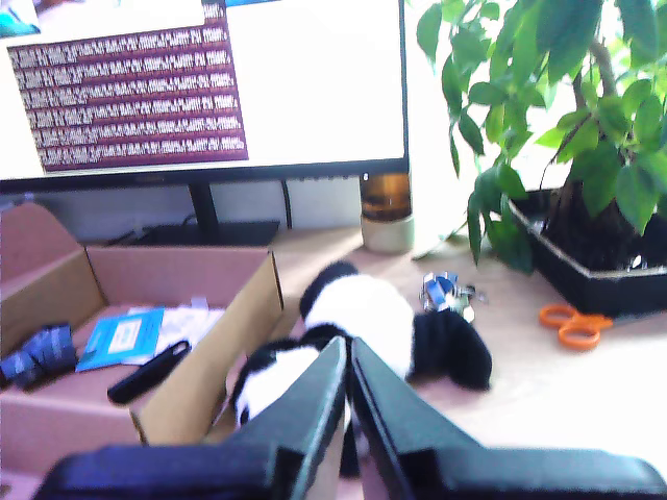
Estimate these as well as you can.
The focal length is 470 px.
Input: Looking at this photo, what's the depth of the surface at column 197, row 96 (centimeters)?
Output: Close to 47.1 cm.
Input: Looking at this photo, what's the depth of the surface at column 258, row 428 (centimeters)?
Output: Close to 8.3 cm.
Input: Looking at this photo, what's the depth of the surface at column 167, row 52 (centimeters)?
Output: Close to 45.9 cm.
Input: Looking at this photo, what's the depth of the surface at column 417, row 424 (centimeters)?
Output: Close to 8.5 cm.
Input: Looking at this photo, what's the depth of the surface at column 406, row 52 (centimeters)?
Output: Close to 42.9 cm.
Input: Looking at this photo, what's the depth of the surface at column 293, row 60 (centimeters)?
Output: Close to 44.5 cm.
